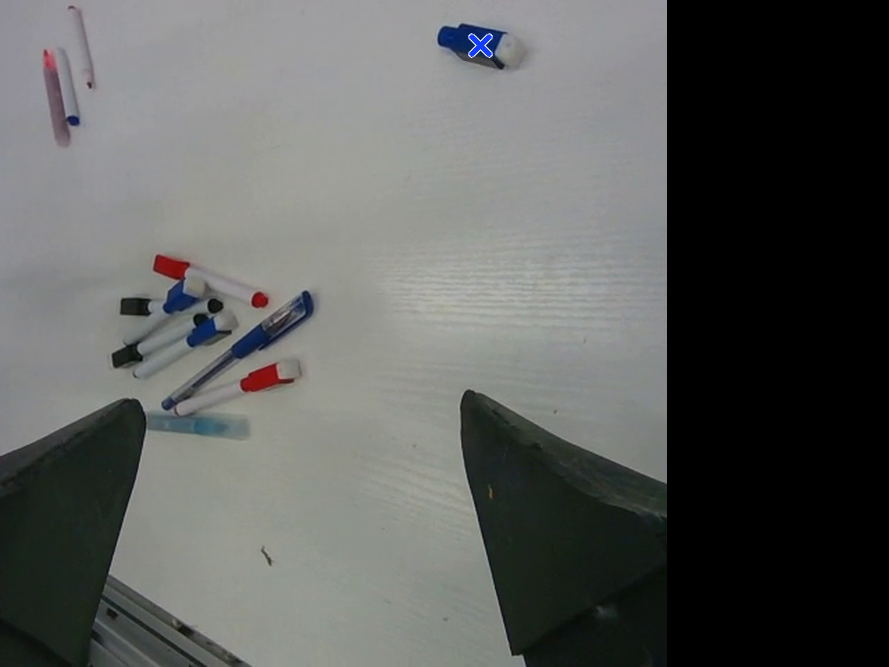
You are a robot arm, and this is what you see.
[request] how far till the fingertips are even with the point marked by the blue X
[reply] 162 mm
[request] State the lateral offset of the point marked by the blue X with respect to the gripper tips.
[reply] right: 74 mm
